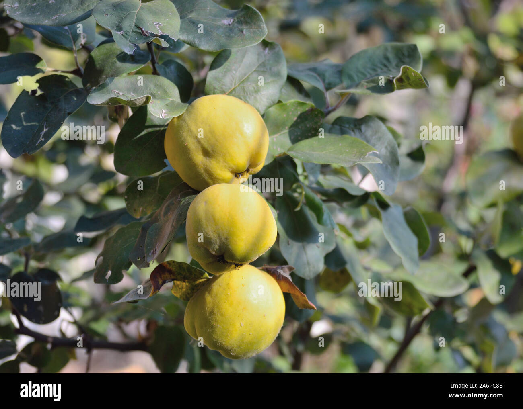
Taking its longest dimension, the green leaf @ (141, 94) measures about 70 mm.
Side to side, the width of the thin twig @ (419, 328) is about 10 mm.
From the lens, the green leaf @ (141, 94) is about 544 mm away.
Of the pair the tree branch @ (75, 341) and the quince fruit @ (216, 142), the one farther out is the tree branch.
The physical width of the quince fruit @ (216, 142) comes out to 76 mm.
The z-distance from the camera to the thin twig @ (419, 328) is 937 mm.
